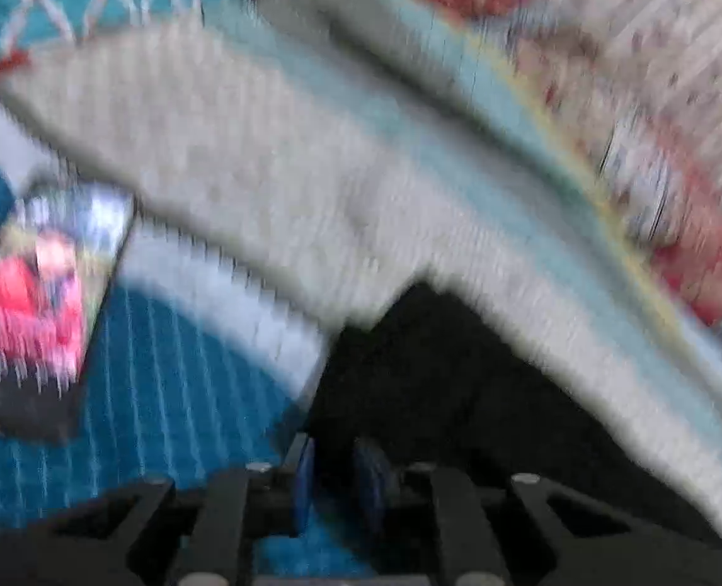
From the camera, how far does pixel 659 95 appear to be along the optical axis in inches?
42.66

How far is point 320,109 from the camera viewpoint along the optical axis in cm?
43.9

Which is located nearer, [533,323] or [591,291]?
[533,323]

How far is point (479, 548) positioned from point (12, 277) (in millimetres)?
221

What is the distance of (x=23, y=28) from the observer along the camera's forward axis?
27.1 centimetres

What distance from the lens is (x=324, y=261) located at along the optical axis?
0.283m

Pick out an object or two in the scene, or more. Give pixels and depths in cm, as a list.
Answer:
- lit phone (27, 313): 17.2 cm
- teal quilted bedspread (179, 407): 18.5 cm
- cream-patterned blanket (280, 206): 30.3 cm

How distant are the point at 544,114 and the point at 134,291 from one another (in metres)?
0.621

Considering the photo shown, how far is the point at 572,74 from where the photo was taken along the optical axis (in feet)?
2.460

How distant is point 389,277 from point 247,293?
0.097m

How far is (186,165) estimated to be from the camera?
290 millimetres

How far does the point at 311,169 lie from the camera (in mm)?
357

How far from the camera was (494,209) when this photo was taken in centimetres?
49.7

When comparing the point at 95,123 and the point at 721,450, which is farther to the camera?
the point at 721,450

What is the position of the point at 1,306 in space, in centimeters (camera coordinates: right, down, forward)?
(-16.2, 0.2, 16.6)

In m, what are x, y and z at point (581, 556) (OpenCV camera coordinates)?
(0.035, 0.040, 0.059)

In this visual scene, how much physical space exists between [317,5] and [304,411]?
1.892ft

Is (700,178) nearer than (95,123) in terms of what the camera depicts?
No
